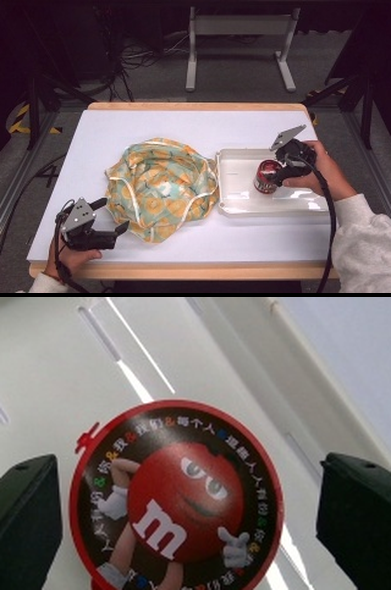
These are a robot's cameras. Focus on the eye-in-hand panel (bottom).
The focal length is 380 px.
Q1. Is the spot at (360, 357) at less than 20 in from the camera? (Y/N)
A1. Y

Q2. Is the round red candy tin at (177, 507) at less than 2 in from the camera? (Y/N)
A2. N

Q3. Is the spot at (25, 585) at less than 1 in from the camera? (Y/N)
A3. N

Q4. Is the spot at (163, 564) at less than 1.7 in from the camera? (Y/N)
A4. N

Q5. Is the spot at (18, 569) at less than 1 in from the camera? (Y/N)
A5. N

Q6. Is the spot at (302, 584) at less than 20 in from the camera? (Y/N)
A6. Y

